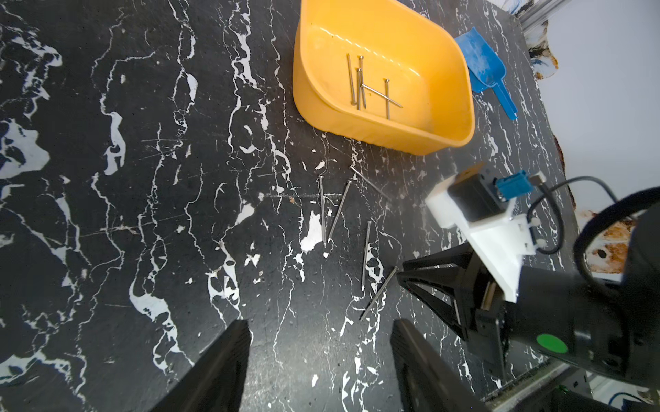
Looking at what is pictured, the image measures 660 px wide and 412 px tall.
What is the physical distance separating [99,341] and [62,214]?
9.2 cm

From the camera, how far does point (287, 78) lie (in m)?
0.273

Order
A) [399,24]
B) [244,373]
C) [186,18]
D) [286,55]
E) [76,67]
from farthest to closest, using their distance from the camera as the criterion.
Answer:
[399,24], [286,55], [186,18], [76,67], [244,373]

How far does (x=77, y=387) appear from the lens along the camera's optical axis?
156mm

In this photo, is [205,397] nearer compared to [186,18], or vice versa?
[205,397]

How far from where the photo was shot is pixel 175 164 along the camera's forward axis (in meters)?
0.207

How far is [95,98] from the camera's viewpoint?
19.1cm

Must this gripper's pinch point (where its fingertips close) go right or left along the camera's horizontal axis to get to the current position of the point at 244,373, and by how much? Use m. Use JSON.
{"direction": "left", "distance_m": 0.030}

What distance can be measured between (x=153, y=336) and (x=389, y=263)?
239mm

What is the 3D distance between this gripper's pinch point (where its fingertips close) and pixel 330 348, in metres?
0.164

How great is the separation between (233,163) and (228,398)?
18.8cm

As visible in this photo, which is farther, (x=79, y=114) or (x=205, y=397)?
(x=79, y=114)

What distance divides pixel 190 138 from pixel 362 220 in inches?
7.79

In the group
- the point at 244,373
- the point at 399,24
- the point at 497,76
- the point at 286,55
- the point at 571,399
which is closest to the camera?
the point at 244,373

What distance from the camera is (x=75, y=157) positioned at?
0.587ft

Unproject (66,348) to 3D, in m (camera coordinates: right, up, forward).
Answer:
(-0.175, -0.095, 0.158)

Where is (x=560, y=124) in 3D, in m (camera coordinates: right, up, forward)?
(0.608, 0.185, 0.587)

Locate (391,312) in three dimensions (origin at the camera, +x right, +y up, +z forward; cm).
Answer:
(8.1, -12.2, 27.1)

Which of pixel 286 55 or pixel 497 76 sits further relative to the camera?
pixel 497 76

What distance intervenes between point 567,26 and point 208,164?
2.921 feet

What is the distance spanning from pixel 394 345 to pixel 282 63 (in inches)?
11.24

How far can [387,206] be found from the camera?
298mm

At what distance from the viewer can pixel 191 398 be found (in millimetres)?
58

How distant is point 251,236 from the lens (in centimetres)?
22.2

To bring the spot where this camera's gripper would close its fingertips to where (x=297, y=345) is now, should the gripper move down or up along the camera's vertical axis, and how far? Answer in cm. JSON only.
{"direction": "down", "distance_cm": 7.8}

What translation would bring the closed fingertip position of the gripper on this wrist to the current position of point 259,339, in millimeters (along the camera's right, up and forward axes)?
(-57, -66, 113)

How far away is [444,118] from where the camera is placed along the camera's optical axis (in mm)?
338
